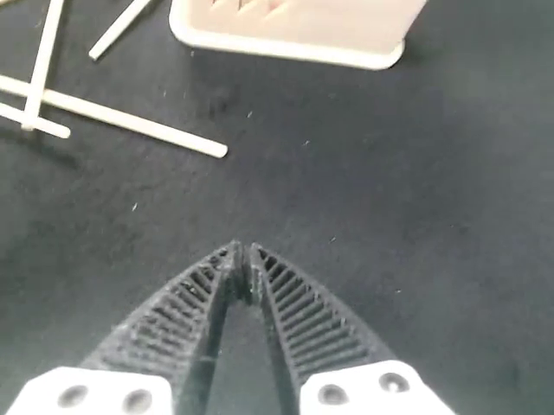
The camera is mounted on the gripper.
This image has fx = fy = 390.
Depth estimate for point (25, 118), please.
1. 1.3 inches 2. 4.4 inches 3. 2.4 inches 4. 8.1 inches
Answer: 4.
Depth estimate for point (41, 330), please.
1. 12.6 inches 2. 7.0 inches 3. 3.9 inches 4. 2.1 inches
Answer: 2.
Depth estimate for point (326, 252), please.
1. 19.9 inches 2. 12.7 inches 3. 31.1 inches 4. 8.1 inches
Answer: 4.
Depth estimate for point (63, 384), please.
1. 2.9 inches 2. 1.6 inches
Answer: 1.
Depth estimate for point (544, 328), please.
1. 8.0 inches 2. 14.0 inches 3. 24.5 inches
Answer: 1.
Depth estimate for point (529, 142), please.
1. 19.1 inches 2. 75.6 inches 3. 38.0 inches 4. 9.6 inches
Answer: 4.
